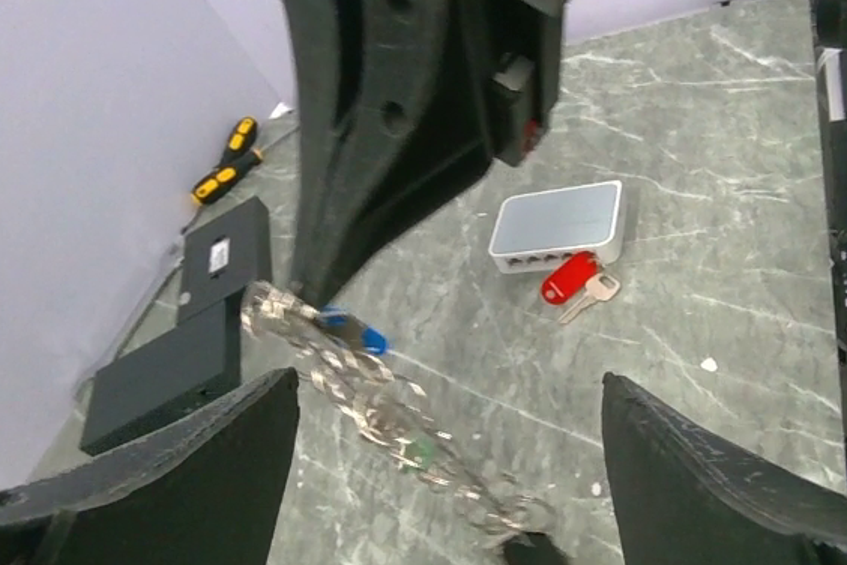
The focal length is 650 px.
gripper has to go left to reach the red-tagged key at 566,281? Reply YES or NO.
NO.

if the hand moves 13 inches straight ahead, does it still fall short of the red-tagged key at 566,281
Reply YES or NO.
NO.

